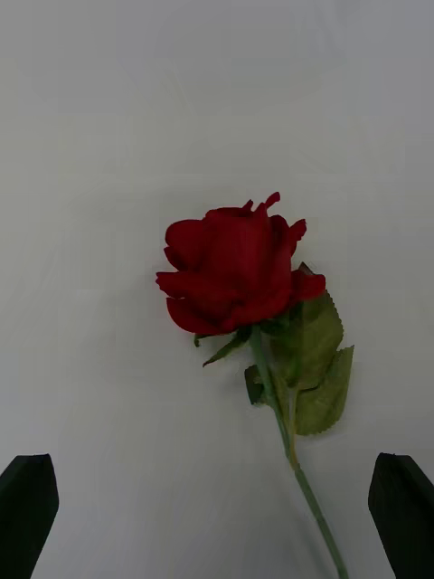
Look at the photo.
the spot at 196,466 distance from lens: 21.3cm.
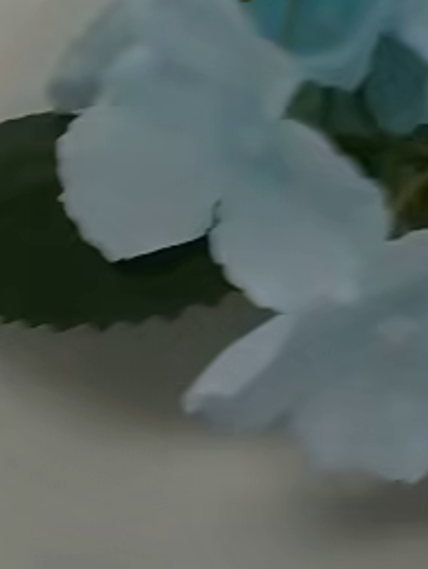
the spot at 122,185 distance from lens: 14.8cm.
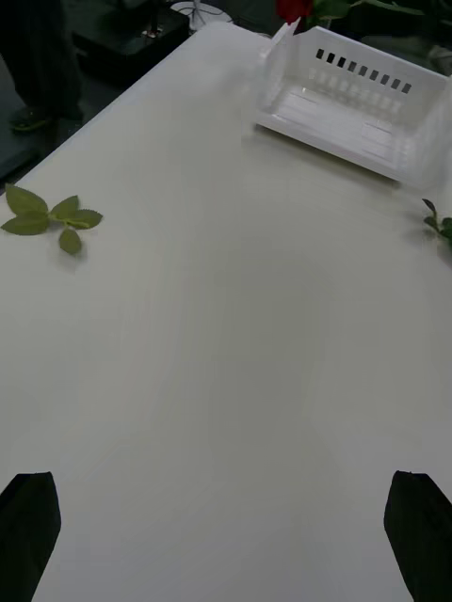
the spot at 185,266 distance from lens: 50.4cm.
